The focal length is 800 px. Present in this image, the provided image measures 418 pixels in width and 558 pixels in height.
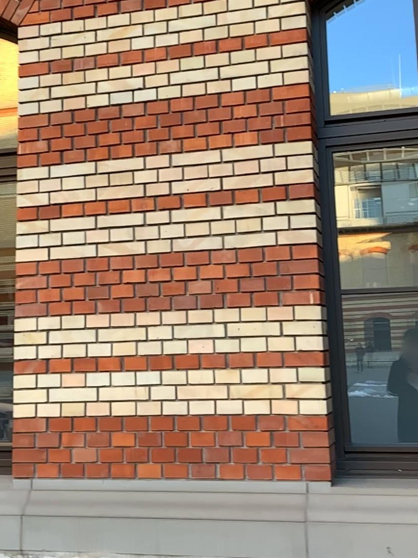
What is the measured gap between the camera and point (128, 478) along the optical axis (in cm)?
387

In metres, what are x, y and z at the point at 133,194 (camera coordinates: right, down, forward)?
(-0.38, -0.42, 4.00)

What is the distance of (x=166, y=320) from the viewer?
3.91 metres

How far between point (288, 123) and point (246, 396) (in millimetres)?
1301

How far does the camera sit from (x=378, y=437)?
387cm

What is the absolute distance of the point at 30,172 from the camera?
4.16 meters

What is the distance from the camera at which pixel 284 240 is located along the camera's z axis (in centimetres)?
380

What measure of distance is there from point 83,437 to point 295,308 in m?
1.20

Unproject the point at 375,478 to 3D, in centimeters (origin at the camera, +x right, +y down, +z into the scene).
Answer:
(73, 87, 364)

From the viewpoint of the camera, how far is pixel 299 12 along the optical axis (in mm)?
3833

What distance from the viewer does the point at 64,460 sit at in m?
3.99

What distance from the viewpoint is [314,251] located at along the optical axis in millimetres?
3773

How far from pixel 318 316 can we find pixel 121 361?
0.98 m

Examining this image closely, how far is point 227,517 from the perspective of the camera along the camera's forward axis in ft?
12.0

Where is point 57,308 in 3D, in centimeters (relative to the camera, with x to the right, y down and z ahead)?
(-76, 15, 406)

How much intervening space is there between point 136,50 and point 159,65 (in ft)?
0.51
